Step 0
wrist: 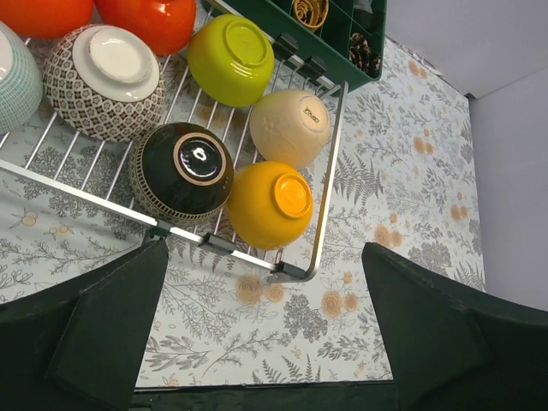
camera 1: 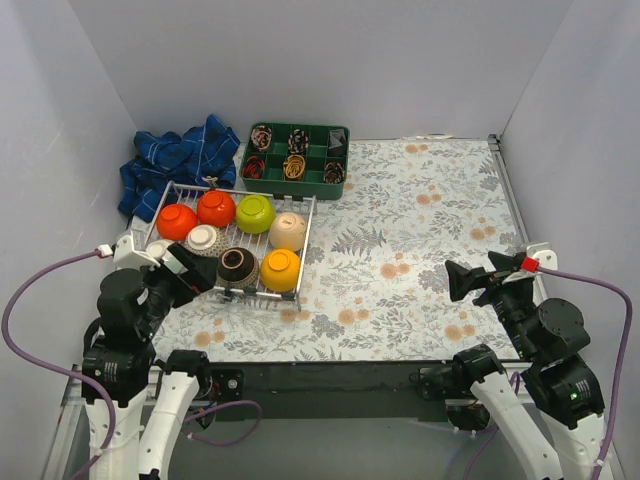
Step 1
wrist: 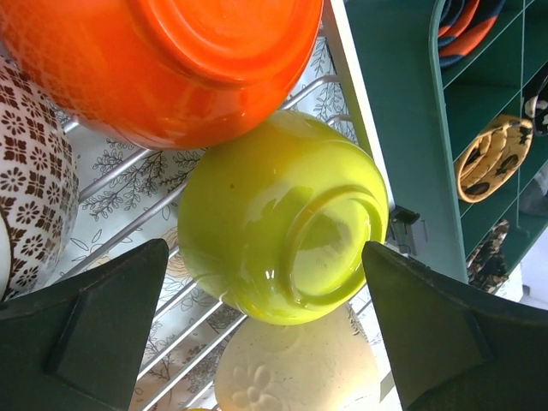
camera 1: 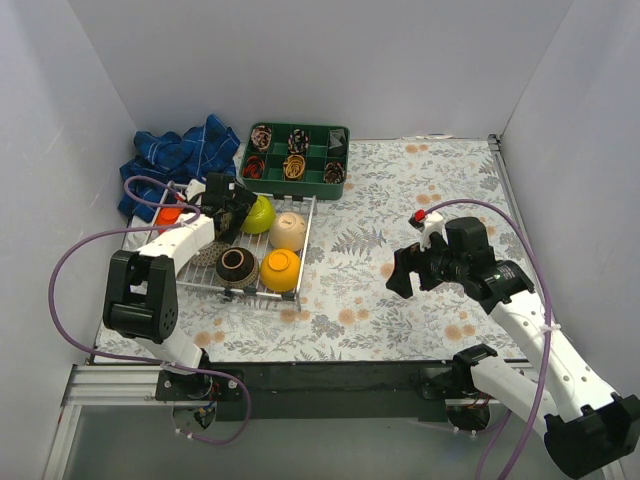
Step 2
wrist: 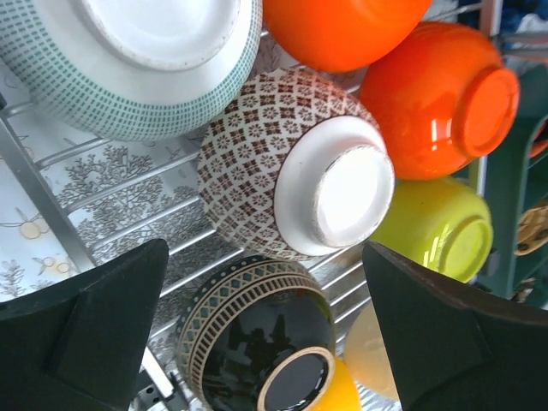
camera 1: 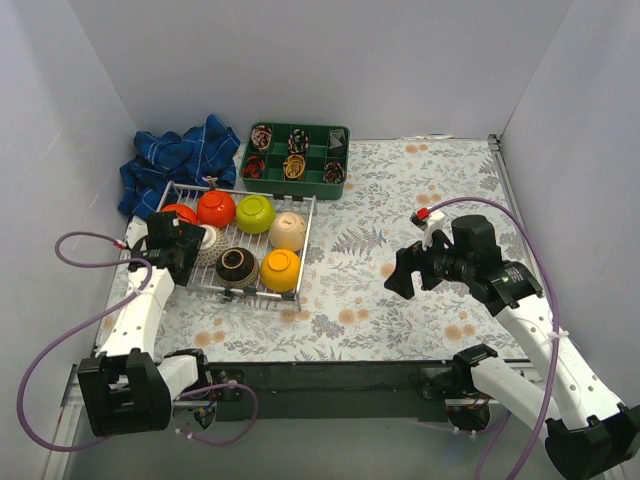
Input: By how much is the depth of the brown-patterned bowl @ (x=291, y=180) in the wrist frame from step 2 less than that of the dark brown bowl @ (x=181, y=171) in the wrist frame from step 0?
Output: 15 cm
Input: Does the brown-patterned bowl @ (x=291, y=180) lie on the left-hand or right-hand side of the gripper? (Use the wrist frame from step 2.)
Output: right
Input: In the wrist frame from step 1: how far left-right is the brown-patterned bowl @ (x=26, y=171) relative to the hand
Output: 6 cm left
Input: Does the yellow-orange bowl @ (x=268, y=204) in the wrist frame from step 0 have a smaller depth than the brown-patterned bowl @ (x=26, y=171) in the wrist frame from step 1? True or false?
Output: false
